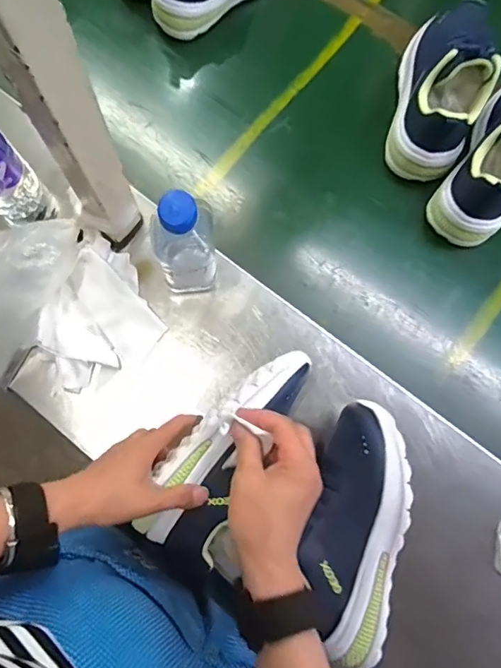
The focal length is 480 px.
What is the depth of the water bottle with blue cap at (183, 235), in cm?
47.4
